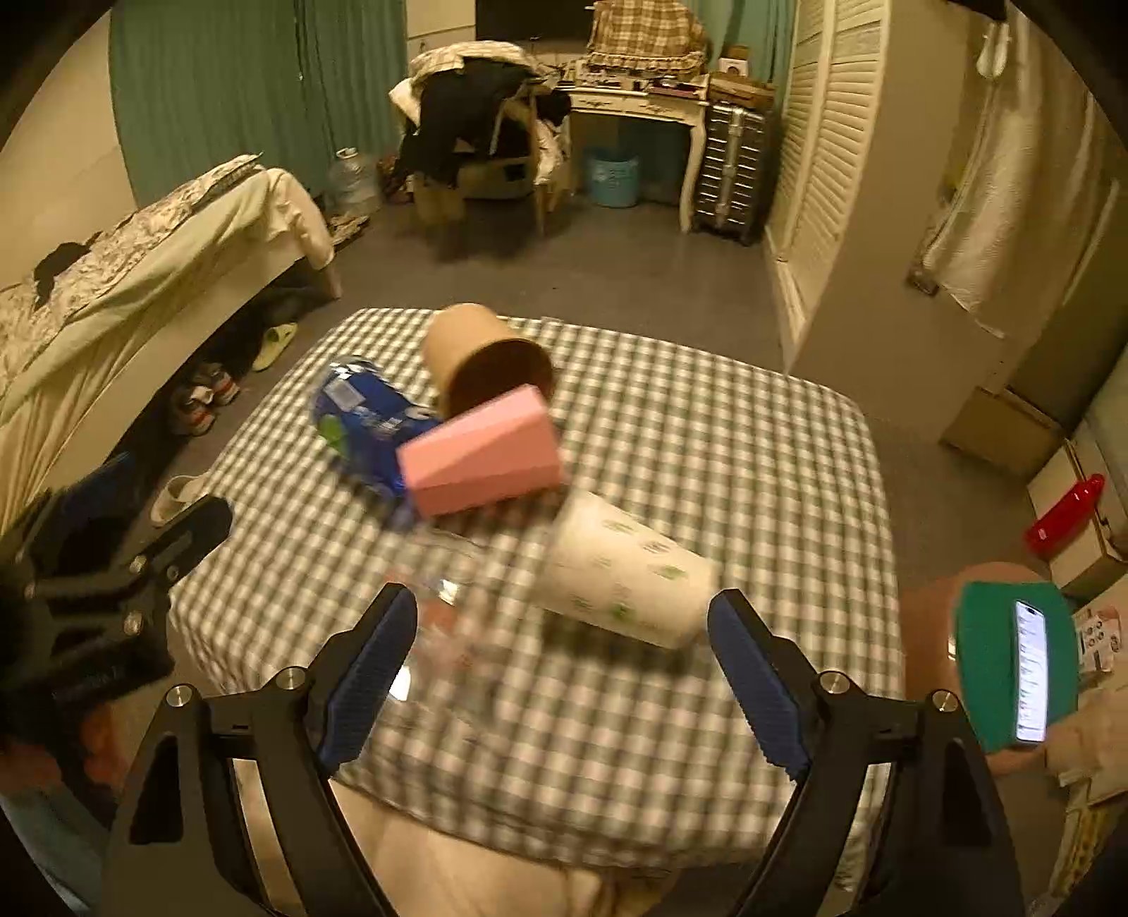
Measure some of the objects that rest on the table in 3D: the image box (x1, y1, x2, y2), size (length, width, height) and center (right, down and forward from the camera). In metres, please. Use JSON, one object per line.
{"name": "white paper roll", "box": [534, 490, 720, 648], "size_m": [0.082, 0.052, 0.066], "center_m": [0.033, 0.068, 0.216]}
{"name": "pink box", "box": [397, 384, 563, 517], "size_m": [0.095, 0.049, 0.062], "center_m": [-0.054, 0.003, 0.273]}

